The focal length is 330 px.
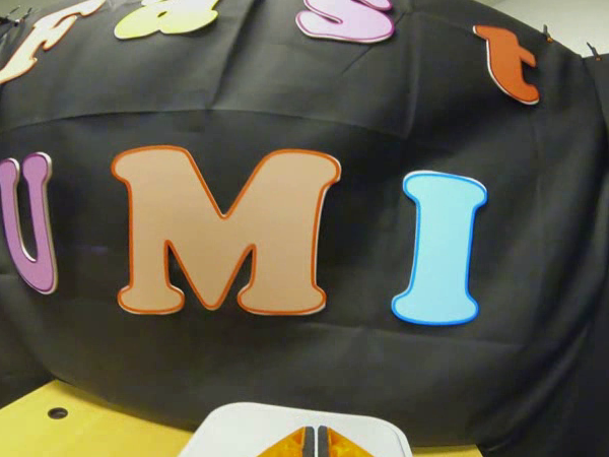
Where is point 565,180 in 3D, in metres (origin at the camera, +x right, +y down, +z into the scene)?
(0.538, -0.153, 0.514)

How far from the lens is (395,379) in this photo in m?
0.492

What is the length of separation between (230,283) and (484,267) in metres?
0.437

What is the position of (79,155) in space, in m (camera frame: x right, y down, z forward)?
(-0.393, -0.171, 0.462)

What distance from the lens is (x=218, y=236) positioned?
48.7 centimetres

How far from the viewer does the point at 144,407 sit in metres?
0.524

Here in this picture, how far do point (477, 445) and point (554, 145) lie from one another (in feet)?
2.523

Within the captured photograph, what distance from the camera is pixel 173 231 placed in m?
0.475

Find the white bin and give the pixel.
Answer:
(238, 434)

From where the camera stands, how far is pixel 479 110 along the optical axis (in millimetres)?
528

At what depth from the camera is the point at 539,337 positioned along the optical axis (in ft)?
1.572

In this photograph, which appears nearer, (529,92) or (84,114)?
(84,114)

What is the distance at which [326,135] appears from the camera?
0.502m

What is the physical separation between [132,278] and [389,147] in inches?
19.11

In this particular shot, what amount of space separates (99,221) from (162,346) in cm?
27.2

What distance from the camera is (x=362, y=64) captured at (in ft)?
1.673

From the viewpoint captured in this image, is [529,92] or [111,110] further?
[529,92]
